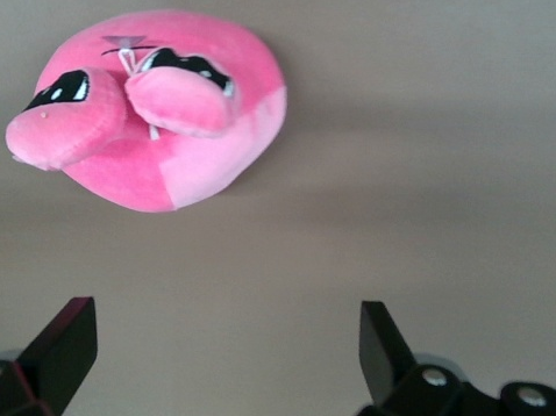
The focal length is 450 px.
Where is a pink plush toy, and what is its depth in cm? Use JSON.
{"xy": [157, 105], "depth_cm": 21.3}
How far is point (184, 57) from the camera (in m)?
0.239
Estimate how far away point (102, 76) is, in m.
0.232
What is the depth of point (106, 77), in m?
0.232
